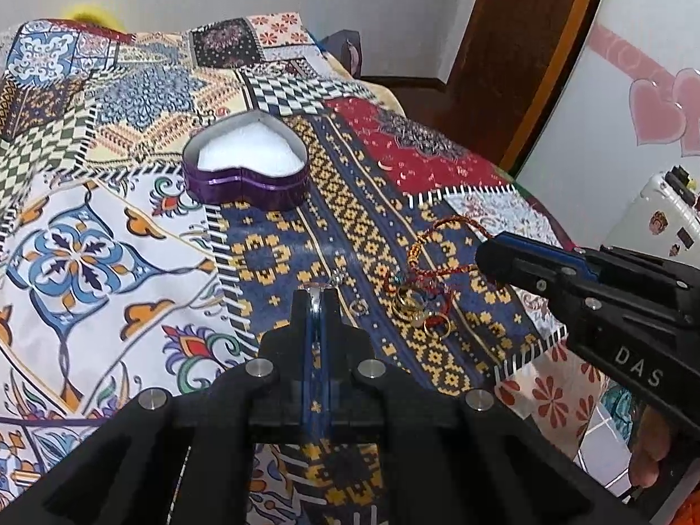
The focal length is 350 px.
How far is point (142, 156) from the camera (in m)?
0.28
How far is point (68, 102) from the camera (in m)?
0.37
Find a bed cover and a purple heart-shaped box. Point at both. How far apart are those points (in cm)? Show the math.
Bed cover: pixel (71, 217), depth ≈ 19.4 cm
Purple heart-shaped box: pixel (230, 184), depth ≈ 25.1 cm
Offset across the image ≈ 10.8 cm
Depth offset = 25.1 - 19.4 = 5.7 cm
Distance = √(offset across the image² + depth offset²) = √(10.8² + 5.7²) = 12.2 cm
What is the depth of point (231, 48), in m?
0.67
